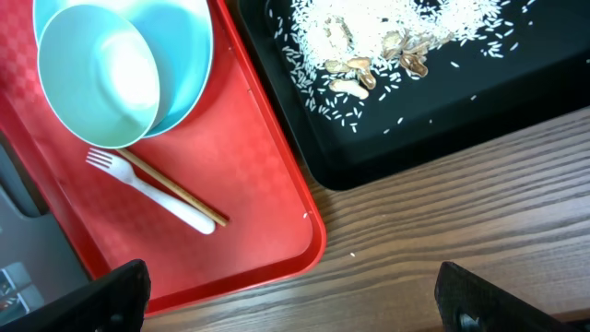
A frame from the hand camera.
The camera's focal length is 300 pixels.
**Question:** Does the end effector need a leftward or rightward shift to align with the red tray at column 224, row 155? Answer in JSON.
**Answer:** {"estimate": "left"}

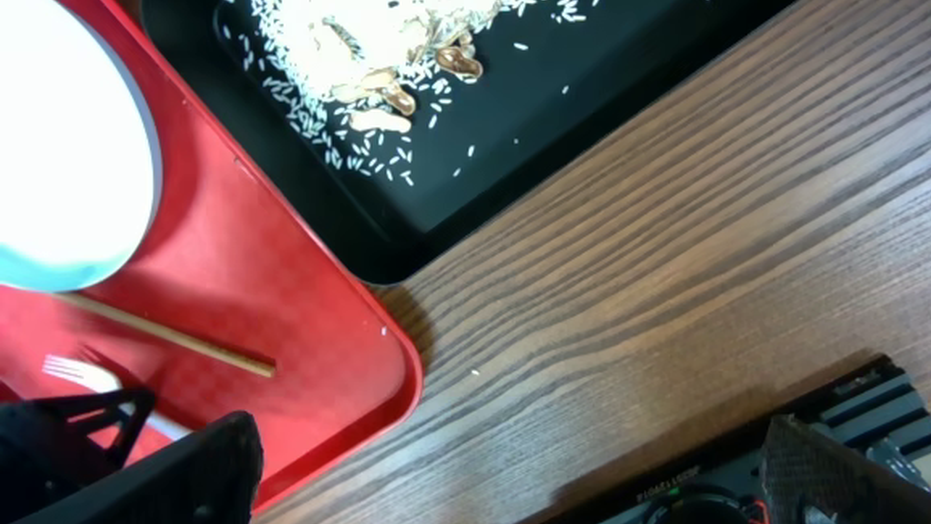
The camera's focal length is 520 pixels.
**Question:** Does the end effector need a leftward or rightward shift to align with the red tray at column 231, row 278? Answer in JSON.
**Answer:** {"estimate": "left"}

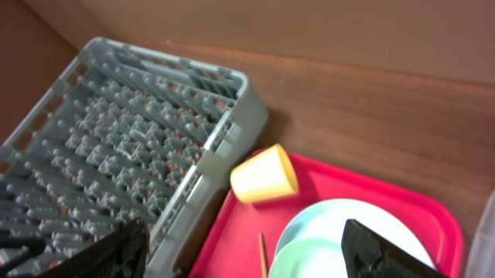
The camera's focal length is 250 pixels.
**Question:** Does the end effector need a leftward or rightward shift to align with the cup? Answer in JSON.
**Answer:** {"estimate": "right"}

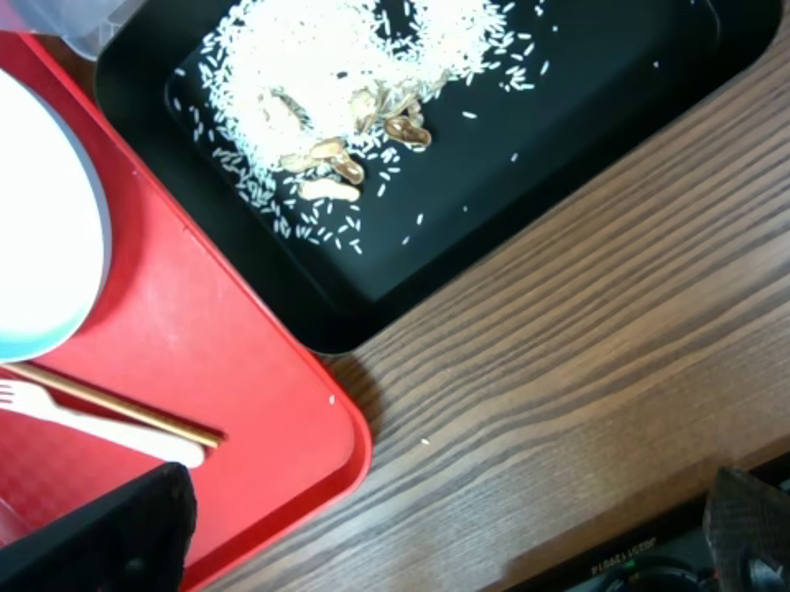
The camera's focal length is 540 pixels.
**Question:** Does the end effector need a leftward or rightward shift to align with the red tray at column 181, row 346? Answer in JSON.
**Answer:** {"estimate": "left"}

